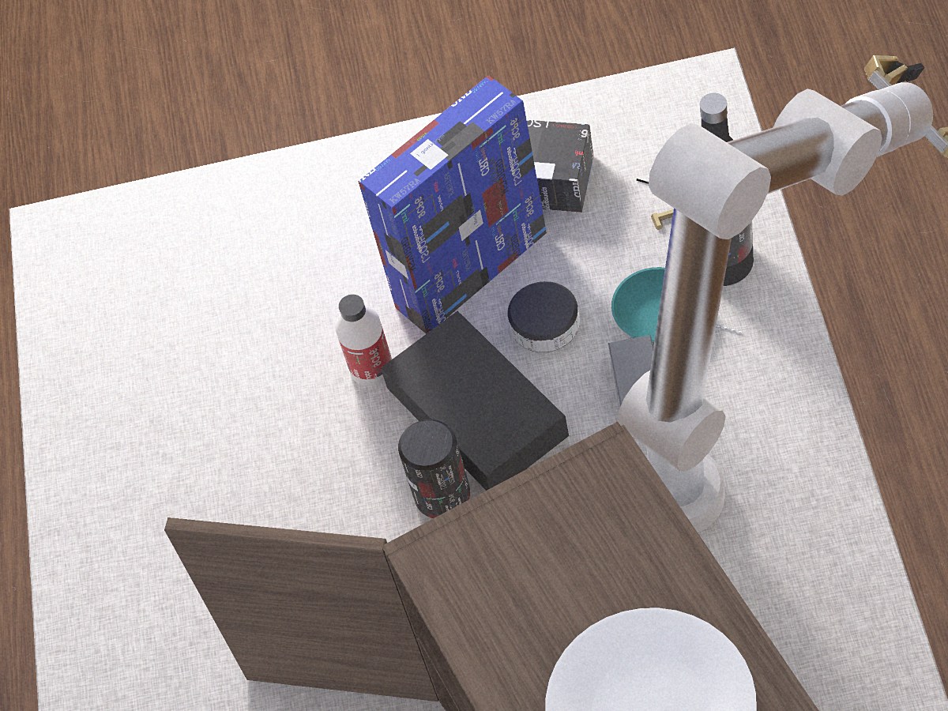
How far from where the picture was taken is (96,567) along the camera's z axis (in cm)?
241.5

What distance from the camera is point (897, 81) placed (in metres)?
2.28

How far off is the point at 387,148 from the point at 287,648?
0.76 m

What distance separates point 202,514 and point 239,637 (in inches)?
10.41

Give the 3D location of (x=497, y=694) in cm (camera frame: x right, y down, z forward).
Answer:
(2.1, 30.6, 186.9)

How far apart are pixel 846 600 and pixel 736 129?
673mm

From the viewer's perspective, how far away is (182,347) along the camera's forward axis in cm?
256.8

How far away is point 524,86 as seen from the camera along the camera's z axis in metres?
3.87

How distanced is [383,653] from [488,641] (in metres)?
0.30

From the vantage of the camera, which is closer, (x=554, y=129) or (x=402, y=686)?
(x=402, y=686)

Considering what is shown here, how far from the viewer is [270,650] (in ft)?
7.29

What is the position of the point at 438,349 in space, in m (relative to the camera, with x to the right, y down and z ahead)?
(-0.042, -0.007, 2.458)

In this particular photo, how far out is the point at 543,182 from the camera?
255.9 cm

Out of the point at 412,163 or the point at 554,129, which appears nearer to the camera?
the point at 412,163

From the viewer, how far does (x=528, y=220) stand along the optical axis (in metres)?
2.54

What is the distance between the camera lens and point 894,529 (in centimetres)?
328.1

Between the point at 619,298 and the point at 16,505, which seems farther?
the point at 16,505
